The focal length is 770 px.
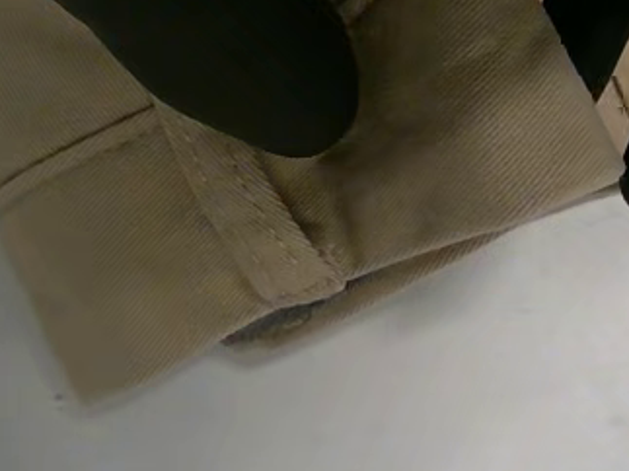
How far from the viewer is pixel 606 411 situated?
209mm

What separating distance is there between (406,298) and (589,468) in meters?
0.071

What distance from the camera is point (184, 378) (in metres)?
0.159

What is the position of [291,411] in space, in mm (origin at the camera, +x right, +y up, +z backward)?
(-4, -37, -168)

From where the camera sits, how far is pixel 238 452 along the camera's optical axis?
0.161 metres

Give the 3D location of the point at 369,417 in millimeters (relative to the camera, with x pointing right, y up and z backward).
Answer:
(13, -41, -176)

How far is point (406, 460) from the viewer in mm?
177

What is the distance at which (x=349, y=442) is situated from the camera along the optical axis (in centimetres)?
17.2

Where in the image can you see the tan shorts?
(69,240)

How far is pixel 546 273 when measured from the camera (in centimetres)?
21.1

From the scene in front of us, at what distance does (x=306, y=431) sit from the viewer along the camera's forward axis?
0.551ft

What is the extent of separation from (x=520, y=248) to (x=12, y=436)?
0.430ft

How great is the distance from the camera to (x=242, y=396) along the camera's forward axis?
0.164 meters
